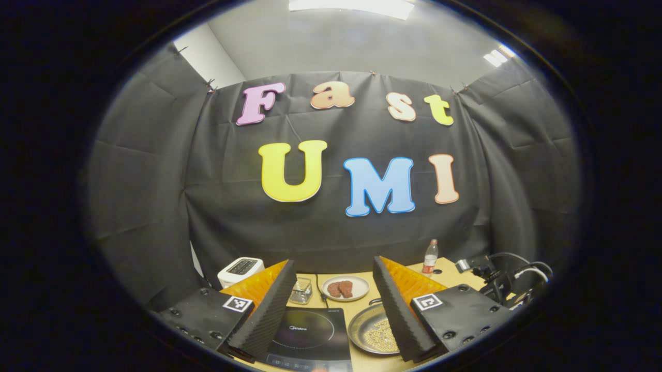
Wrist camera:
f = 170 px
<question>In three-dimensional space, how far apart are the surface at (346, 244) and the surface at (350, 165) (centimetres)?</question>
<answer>44.8 cm</answer>
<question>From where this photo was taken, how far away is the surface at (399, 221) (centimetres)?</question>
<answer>78.2 cm</answer>
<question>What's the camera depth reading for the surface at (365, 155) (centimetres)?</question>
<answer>82.1 cm</answer>
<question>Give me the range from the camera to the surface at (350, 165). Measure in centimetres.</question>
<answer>80.6 cm</answer>
